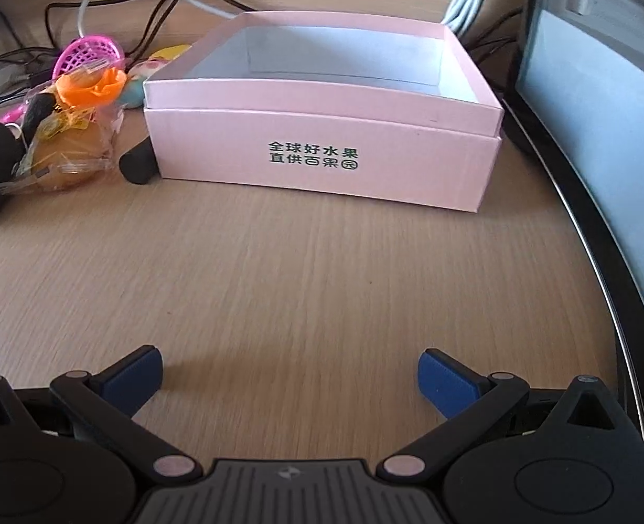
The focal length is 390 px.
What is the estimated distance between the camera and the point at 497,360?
17.8cm

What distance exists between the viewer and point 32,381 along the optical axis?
0.499 ft

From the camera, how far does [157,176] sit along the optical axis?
0.884ft

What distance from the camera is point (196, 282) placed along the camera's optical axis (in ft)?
0.663

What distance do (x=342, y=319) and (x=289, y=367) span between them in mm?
36

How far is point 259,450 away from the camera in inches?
5.69

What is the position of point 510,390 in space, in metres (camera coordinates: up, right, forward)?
(-0.031, 0.046, 0.087)

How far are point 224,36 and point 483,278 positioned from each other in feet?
1.007

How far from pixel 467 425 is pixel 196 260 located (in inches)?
6.85

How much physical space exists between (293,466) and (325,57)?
16.18 inches

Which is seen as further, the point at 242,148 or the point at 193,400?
the point at 242,148

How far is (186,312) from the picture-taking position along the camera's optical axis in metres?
0.189

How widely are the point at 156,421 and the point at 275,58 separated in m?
0.375

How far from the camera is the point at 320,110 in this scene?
22.1 cm

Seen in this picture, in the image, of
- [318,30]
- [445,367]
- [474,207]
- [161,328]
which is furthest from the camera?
[318,30]

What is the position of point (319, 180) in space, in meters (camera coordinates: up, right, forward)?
(0.051, -0.001, 0.251)

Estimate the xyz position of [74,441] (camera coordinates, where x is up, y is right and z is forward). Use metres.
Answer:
(-0.032, -0.043, 0.056)

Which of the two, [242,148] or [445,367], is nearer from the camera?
[445,367]

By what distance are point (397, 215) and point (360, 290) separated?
0.067 m

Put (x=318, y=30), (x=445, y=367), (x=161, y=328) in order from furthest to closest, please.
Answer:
1. (x=318, y=30)
2. (x=161, y=328)
3. (x=445, y=367)

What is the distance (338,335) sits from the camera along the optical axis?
0.615 feet

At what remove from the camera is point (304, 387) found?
16.7cm

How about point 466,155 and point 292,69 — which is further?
point 292,69
